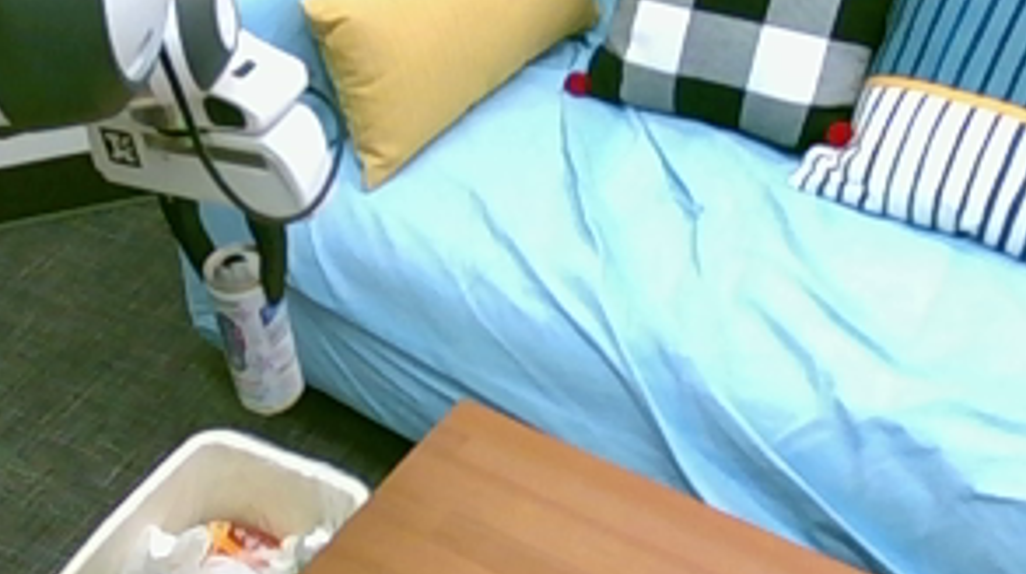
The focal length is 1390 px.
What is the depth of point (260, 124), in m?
0.925
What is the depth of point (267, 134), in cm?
93.8
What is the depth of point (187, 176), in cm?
101.5
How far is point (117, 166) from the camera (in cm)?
104.7
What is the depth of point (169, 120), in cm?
94.7
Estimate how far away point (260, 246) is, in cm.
104.2
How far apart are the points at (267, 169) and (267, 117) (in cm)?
4.8
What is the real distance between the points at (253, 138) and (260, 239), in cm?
11.0
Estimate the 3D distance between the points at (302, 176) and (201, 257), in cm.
16.1
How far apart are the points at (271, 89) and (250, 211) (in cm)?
11.2
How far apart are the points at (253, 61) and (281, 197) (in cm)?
9.4
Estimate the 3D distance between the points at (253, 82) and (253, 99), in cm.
1.7
